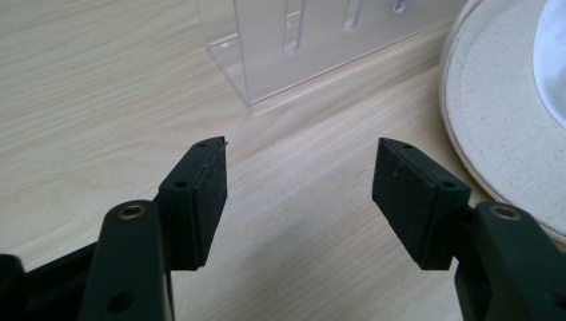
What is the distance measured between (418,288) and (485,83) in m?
0.115

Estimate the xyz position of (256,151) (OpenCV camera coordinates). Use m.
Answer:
(-0.014, -0.005, 0.156)

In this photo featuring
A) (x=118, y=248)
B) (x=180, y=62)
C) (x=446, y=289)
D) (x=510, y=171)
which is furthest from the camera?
(x=180, y=62)

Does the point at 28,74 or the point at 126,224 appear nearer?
the point at 126,224

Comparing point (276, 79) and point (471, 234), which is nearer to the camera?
point (471, 234)

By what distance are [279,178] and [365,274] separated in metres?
0.059

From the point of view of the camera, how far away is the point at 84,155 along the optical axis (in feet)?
0.507

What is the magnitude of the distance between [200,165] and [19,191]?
0.124 meters

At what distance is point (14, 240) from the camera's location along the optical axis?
0.131m

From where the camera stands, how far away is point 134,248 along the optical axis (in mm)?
60

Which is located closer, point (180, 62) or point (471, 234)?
point (471, 234)

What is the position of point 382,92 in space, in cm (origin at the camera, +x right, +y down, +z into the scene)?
(6.1, -4.2, 17.9)

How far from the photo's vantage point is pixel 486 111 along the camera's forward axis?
15.4cm

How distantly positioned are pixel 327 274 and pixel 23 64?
23.1 cm

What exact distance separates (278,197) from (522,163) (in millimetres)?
125

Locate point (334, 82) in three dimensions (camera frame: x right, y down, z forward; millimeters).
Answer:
(32, -50, 183)

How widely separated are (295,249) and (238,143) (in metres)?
0.064

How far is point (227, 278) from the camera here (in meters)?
0.123

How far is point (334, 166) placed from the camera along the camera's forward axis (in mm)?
151

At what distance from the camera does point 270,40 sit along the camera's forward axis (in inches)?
5.56

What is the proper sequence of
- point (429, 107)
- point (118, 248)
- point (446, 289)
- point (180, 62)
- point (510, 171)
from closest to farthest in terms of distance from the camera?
1. point (118, 248)
2. point (446, 289)
3. point (510, 171)
4. point (429, 107)
5. point (180, 62)

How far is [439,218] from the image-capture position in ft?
0.231

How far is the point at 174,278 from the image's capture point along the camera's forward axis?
0.123 meters
